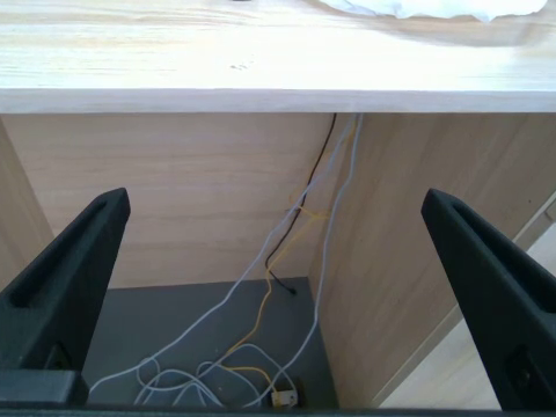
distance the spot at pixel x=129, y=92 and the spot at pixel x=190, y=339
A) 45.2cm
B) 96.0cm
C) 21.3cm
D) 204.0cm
B
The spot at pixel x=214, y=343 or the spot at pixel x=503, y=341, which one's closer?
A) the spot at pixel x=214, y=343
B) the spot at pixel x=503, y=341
B
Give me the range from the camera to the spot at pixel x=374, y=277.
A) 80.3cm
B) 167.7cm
A
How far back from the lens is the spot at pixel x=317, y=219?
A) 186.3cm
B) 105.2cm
B
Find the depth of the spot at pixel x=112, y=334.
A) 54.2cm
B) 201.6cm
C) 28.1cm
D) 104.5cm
D
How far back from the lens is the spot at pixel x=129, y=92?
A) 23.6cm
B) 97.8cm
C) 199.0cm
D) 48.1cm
A
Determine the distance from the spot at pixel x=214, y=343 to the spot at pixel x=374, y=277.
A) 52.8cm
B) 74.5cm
A
